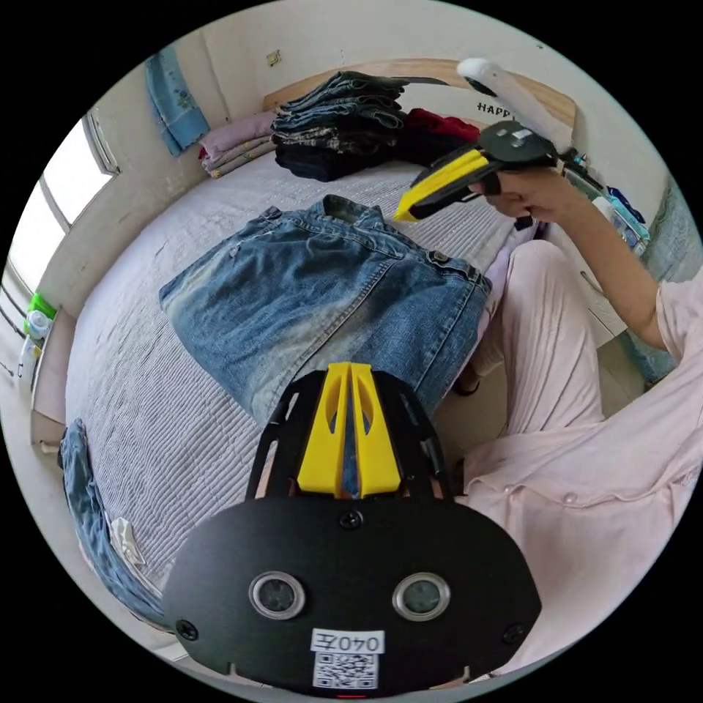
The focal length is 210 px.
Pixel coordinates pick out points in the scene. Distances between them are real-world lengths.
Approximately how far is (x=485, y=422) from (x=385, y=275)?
2.237 ft

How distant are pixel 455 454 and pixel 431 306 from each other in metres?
0.611

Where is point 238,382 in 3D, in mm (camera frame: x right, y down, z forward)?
(-137, 28, 217)

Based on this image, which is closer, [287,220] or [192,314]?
[192,314]

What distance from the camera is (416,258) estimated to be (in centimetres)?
28.2

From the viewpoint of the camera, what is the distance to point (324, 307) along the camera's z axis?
24.6 centimetres

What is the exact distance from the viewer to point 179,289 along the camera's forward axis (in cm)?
30.1

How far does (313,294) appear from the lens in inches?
10.16

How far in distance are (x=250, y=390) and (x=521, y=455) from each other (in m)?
0.376

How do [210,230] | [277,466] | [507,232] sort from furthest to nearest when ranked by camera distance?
[210,230] > [507,232] > [277,466]

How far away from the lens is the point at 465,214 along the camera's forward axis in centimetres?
36.5

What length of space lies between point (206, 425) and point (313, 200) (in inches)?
22.76

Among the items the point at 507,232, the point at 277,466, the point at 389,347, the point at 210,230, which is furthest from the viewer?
the point at 210,230

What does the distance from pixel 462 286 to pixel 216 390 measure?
378mm

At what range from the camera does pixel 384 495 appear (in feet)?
0.198

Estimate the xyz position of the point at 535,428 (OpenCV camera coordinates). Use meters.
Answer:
(0.273, 0.106, 0.231)

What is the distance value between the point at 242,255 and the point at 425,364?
0.324 meters

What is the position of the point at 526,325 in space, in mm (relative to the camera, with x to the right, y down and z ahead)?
(276, -53, 264)

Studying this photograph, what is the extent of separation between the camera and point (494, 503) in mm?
206

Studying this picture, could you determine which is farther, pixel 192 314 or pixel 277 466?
pixel 192 314

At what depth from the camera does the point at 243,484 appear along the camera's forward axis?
8.07 inches

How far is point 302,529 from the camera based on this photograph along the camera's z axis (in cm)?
4.2

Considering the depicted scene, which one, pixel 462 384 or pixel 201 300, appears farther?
pixel 462 384
